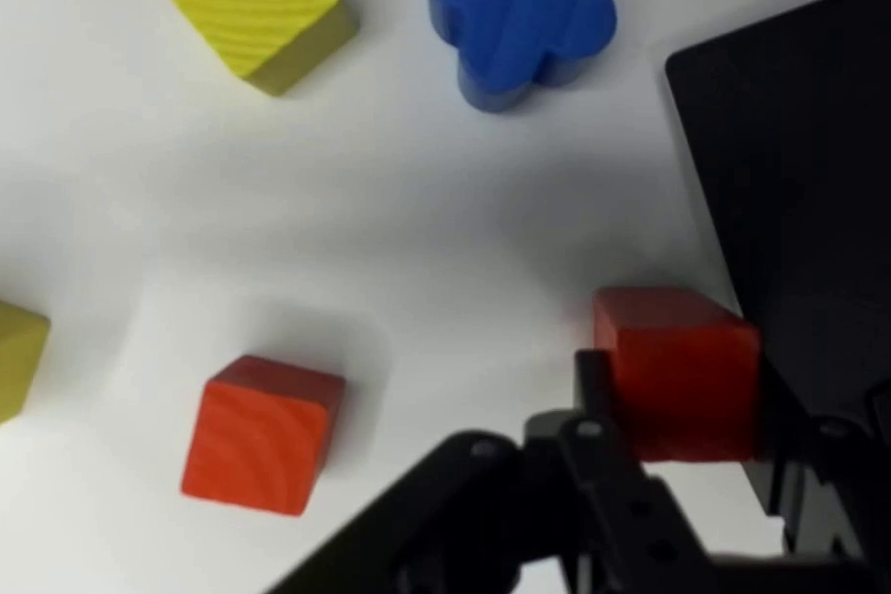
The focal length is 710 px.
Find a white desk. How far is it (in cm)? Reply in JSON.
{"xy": [464, 355], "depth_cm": 20.3}
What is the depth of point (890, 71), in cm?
20.0
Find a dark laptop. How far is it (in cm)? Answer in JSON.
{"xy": [864, 191], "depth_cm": 20.4}
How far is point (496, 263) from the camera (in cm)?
20.0
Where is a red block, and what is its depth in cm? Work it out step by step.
Location: (685, 398)
Endpoints: (610, 375), (760, 373)
Span in pixels = sqrt((760 - 610)**2 + (375 - 373)**2) = 150 px
Real span ~ 3.1 cm
Distance = focal length * real span / span in pixels = 710 * 3.1 / 150 = 14.7 cm
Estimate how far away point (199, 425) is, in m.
0.167
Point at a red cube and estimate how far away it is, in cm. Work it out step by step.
Location: (250, 444)
Endpoints: (196, 419), (327, 452)
Span in pixels = sqrt((327 - 196)**2 + (452 - 419)**2) = 135 px
Real span ~ 3.1 cm
Distance = focal length * real span / span in pixels = 710 * 3.1 / 135 = 16.3 cm
